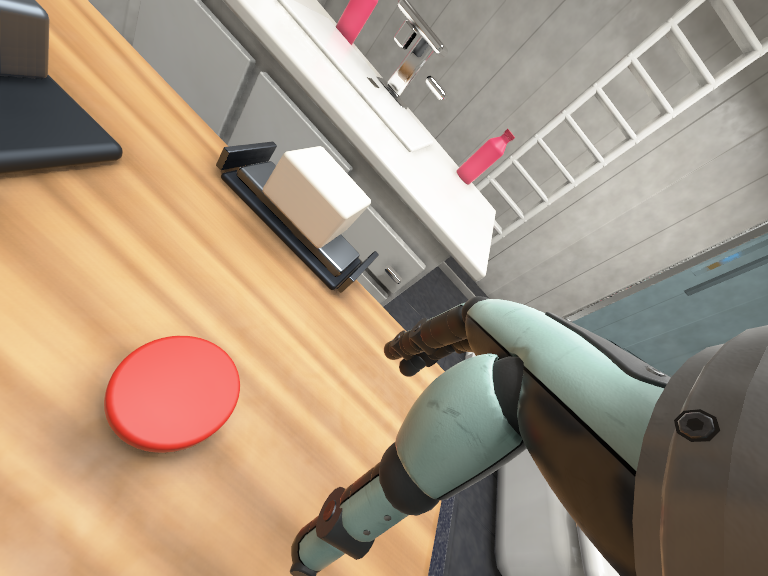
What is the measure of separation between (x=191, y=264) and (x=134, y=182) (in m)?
0.112

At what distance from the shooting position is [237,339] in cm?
31.5

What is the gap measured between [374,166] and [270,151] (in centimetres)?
33.1

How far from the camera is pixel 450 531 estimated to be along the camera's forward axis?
1380mm

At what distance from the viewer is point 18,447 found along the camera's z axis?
0.618 ft

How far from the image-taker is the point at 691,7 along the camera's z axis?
4.910ft

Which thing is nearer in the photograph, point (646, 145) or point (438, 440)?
point (438, 440)

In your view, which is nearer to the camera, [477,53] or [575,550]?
[575,550]

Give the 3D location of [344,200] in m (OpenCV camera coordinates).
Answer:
(-0.052, -0.115, 0.399)

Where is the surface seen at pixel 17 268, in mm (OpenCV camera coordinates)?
(-279, -15, 232)

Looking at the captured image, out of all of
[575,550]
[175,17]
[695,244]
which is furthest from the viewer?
[695,244]

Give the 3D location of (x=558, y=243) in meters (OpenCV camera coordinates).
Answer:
(1.573, -0.401, 2.741)

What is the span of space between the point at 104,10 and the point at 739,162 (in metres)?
3.888

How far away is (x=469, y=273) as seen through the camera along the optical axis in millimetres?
794

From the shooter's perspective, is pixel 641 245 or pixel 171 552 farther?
pixel 641 245

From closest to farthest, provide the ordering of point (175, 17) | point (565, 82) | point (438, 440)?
1. point (438, 440)
2. point (175, 17)
3. point (565, 82)

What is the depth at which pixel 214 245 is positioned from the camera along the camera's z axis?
356 millimetres

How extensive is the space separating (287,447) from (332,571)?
0.108 meters

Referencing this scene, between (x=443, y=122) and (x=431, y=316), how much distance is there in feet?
5.492

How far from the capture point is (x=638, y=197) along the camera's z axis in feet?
7.830

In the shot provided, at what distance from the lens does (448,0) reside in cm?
222.8

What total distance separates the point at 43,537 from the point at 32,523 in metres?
0.010

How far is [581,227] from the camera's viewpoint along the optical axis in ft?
8.592
